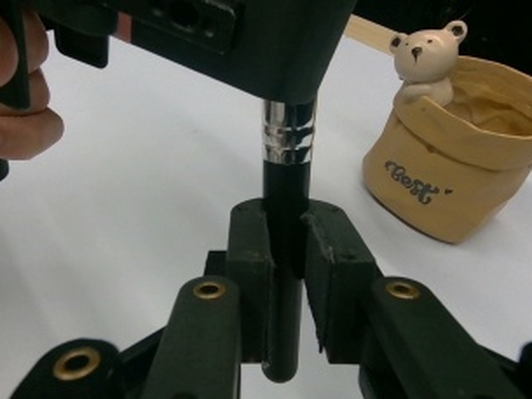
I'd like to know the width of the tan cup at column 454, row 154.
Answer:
The tan cup at column 454, row 154: about 68 mm.
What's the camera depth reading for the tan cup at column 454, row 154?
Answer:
178 mm or so.
